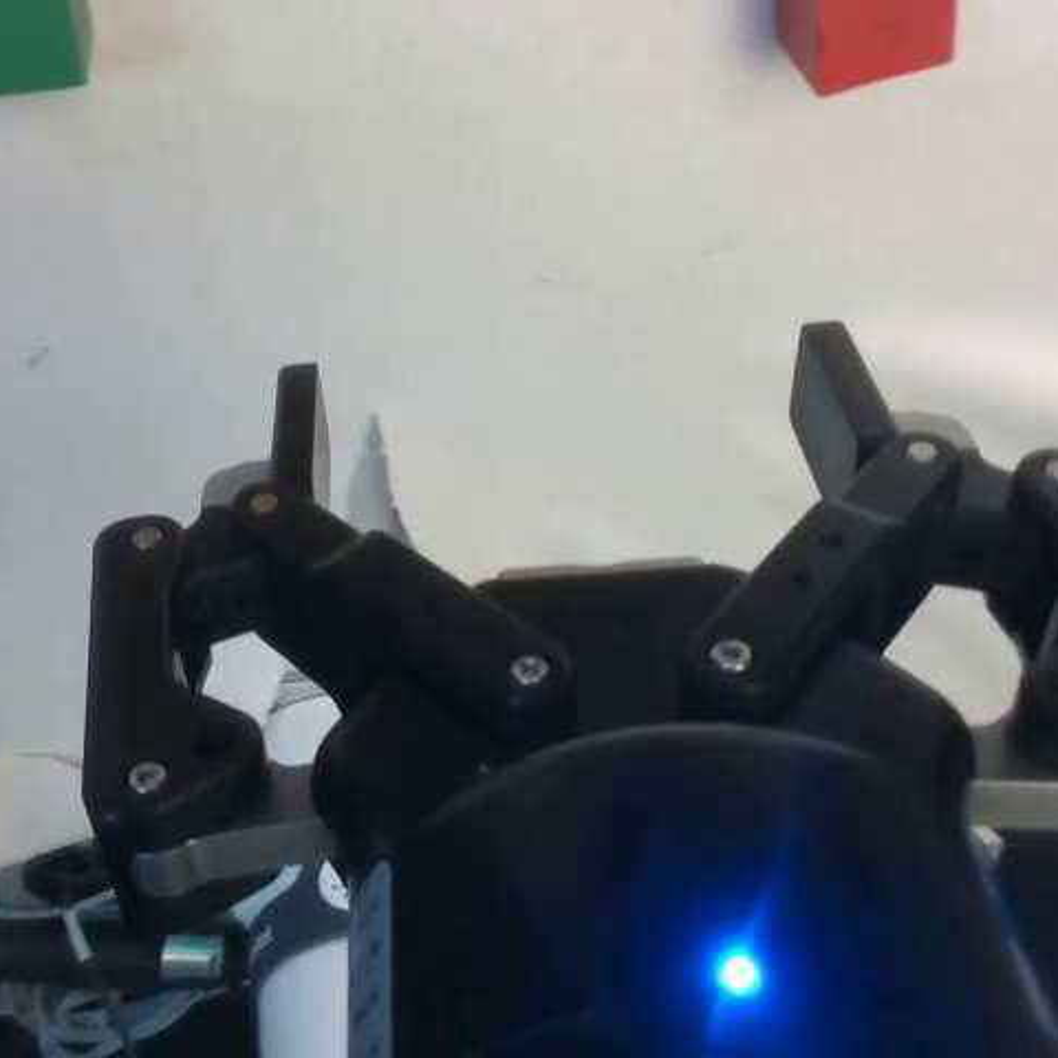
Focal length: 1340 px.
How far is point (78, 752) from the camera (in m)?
0.787
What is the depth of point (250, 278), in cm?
57.1
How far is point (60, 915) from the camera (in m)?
0.915
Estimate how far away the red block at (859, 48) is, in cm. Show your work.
Actual size ≈ 5.9 cm
Endpoints: (783, 48), (955, 48)
Size in pixels = 955 - 783 = 172 px
Depth = focal length × actual size / size in pixels = 1340 × 5.9 / 172 = 46.0 cm
